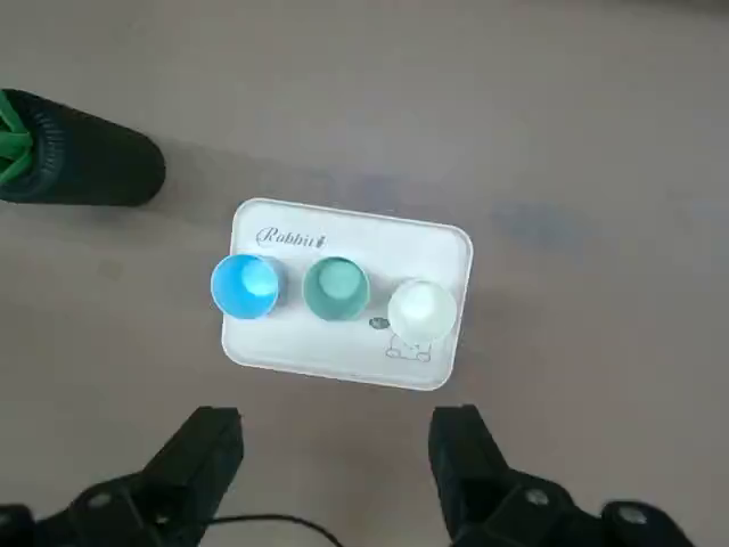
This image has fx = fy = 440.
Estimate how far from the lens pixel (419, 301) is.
57.9 centimeters
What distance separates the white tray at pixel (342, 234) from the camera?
56.7 centimeters
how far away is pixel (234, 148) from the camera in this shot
55.4 centimeters
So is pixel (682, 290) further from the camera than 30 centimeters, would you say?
Yes
